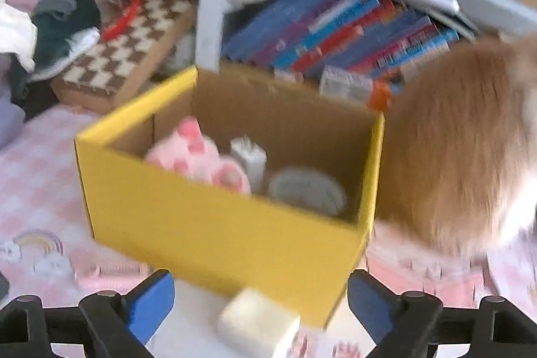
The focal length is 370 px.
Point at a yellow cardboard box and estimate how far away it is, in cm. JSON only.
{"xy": [221, 234], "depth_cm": 26.7}
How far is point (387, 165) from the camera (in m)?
0.413
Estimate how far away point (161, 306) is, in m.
0.112
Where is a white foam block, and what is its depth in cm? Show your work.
Position in the image: (257, 322)
Opposite edges: (223, 307), (291, 346)
Size in pixels = √((291 − 223)² + (346 − 307)²) = 78 px
Physical size ≈ 6.0 cm
Distance = focal length × physical size / size in pixels = 370 × 6.0 / 78 = 28.5 cm
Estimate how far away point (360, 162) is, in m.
0.417
